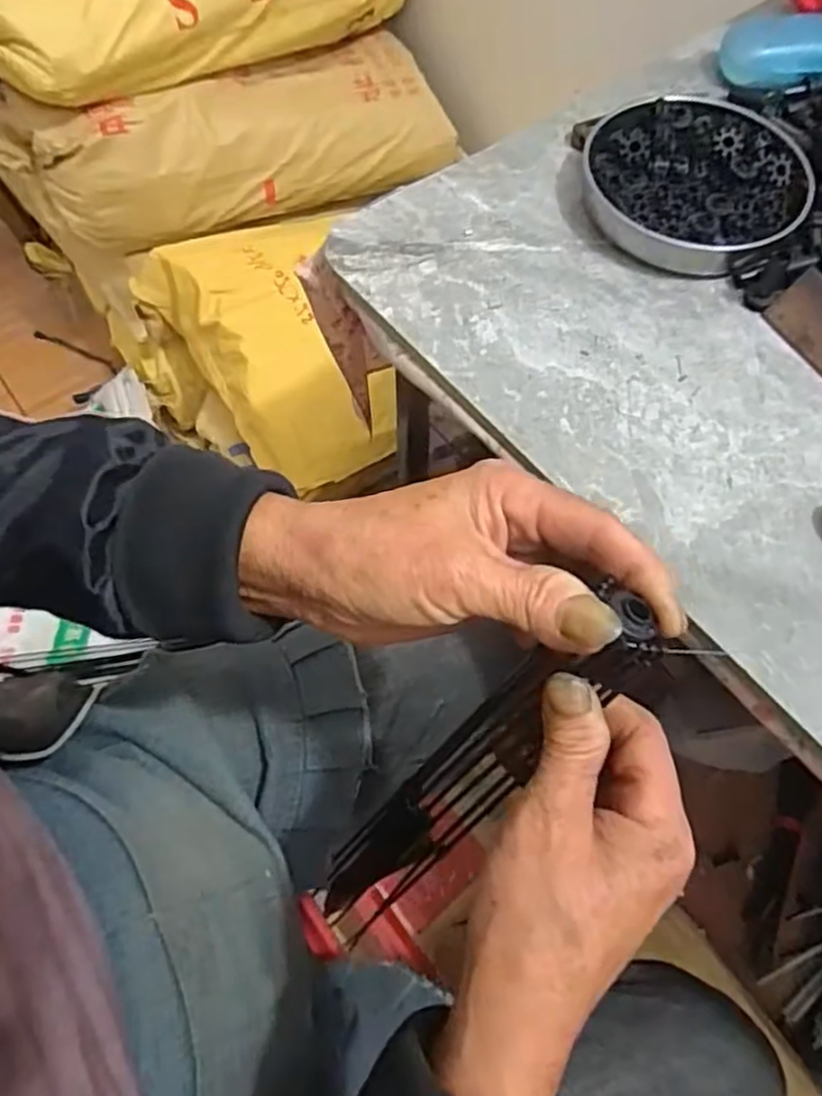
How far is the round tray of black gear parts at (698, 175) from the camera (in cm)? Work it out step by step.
Edges: (582, 186), (816, 186)
True size: about 14.8 cm
Size in the image = 816 - 582 = 234 px
Focal length: about 710 px
Distance = focal length * true size / size in the image = 710 * 14.8 / 234 = 44.9 cm
